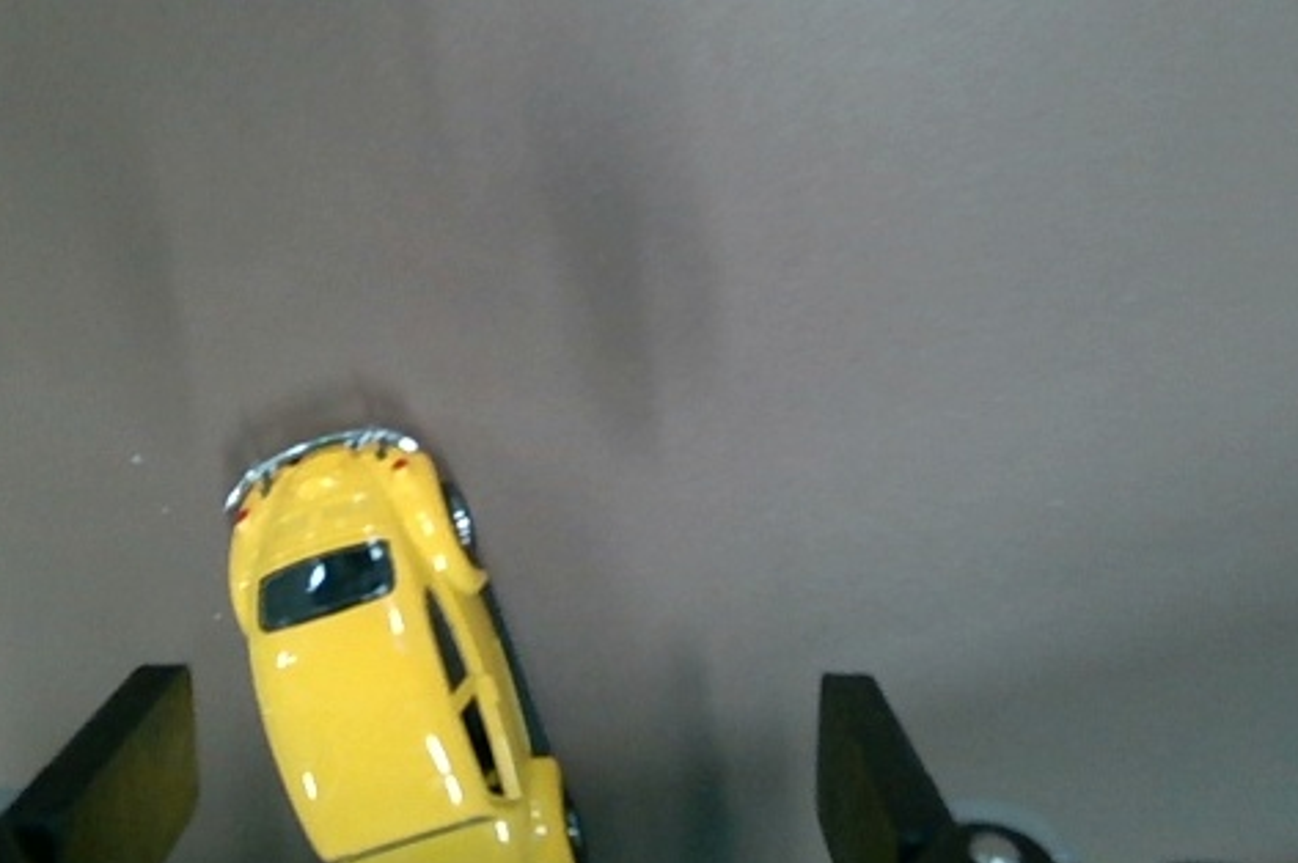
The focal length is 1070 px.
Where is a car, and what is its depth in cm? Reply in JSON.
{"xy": [400, 718], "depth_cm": 19.2}
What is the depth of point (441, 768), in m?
0.193
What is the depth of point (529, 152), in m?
0.215
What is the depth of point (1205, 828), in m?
0.222
